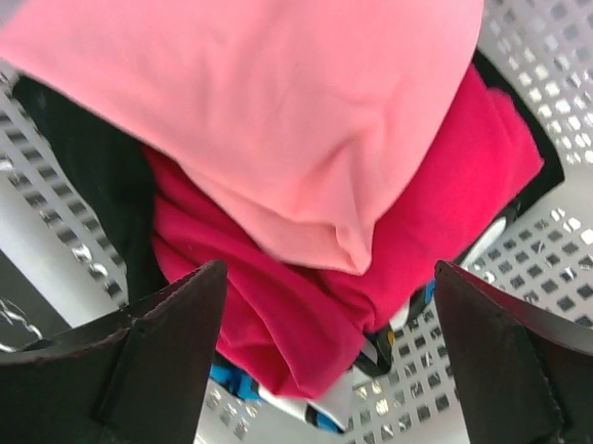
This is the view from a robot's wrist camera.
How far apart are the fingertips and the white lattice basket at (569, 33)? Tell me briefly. Around 5.5 in to the white lattice basket.
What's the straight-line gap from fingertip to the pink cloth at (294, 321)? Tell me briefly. Approximately 1.6 in.
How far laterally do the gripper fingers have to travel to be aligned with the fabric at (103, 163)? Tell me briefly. Roughly 3.7 in to the left for the fabric at (103, 163).
